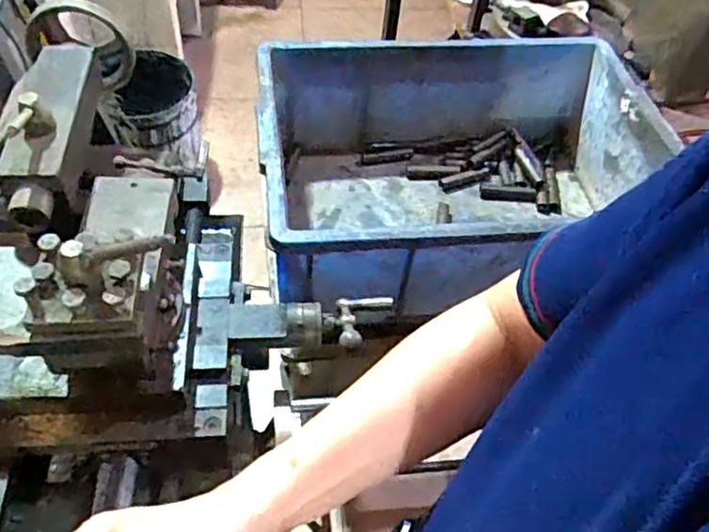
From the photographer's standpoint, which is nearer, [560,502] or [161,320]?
[560,502]

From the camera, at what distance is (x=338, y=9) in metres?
2.686

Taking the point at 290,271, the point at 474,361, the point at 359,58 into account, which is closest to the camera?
the point at 474,361

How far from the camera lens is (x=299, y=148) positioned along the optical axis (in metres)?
0.923

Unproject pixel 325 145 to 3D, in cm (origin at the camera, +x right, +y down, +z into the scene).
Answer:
(-4.2, -17.6, 92.8)

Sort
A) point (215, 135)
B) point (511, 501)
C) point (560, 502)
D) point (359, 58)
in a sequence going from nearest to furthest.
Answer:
point (560, 502), point (511, 501), point (359, 58), point (215, 135)

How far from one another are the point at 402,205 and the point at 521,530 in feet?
2.060

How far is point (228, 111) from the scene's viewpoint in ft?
7.143

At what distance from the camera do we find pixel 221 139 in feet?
6.705

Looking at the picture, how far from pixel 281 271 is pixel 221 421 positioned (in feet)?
0.687

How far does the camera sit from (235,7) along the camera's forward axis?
253.1 centimetres

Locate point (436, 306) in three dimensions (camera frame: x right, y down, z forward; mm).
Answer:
(97, 48, 753)

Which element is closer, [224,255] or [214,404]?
[214,404]

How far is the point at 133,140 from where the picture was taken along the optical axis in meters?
1.578

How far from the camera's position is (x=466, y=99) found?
0.911 meters

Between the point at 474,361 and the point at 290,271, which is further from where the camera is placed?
the point at 290,271

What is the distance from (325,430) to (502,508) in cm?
11.3

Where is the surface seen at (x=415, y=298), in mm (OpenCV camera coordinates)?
(70, 38, 736)

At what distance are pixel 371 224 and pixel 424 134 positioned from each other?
0.611 ft

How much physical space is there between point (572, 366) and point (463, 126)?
705 mm

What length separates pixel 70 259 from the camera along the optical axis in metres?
0.400

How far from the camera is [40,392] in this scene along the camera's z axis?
18.83 inches

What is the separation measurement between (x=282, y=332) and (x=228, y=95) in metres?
1.845
